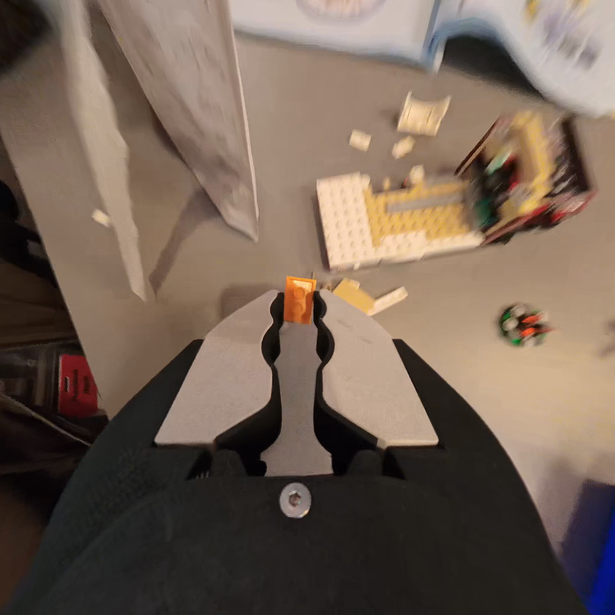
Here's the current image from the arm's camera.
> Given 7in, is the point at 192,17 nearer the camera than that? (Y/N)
Y
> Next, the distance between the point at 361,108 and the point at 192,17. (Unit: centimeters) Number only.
18
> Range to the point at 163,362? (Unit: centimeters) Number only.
21
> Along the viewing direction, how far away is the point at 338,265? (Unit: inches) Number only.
8
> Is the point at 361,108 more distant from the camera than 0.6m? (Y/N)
N
